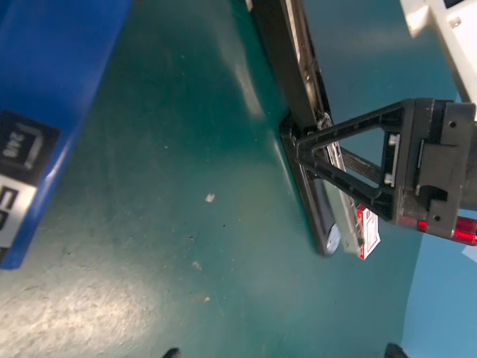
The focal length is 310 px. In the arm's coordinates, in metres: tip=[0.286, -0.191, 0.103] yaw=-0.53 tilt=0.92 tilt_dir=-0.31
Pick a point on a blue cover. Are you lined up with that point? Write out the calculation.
Blue cover: at (38, 13)
Spot straight below the gripper: (129, 252)
Error right in the image ≈ -0.031 m
Error up in the image ≈ 0.089 m
Image right, in the arm's axes = (cos(yaw), sin(yaw)) = (cos(-0.53), sin(-0.53)) = (0.863, -0.506)
Image up, in the arm's axes = (-sin(yaw), cos(yaw)) = (0.506, 0.863)
Move = error right × image right + error up × image up = -0.031 × (0.863, -0.506) + 0.089 × (0.506, 0.863) = (0.018, 0.092) m
Goal = tip + move = (0.286, -0.191) + (0.018, 0.092) = (0.304, -0.099) m
Length of the move = √(0.018² + 0.092²) = 0.094 m
Lined up (within 0.02 m)? 0.094 ≥ 0.02, so no
